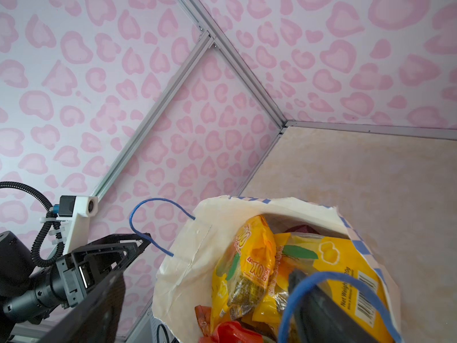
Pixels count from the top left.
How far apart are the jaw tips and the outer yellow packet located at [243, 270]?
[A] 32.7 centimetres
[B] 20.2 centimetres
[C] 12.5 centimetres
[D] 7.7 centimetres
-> B
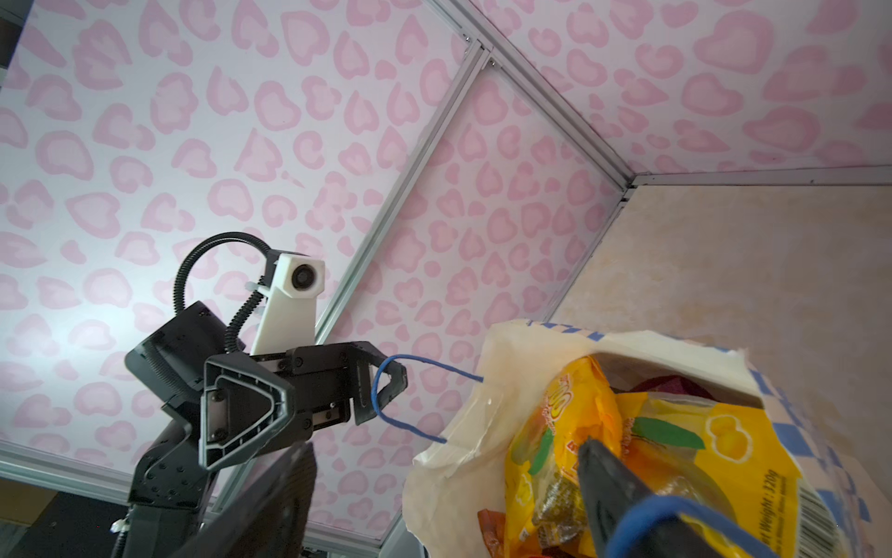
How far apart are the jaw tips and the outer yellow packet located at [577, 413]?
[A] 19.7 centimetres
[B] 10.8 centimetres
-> A
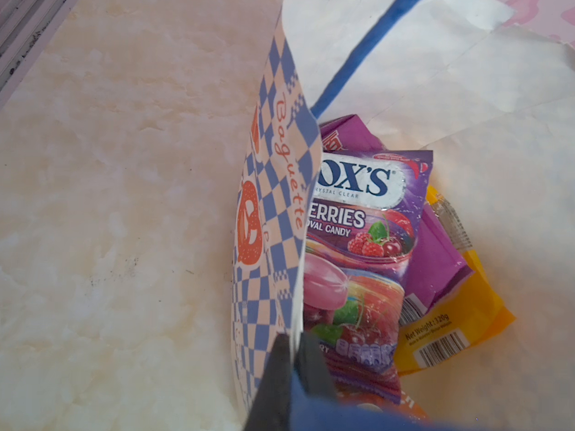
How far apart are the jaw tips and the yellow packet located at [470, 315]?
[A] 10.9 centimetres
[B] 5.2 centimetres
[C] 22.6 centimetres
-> C
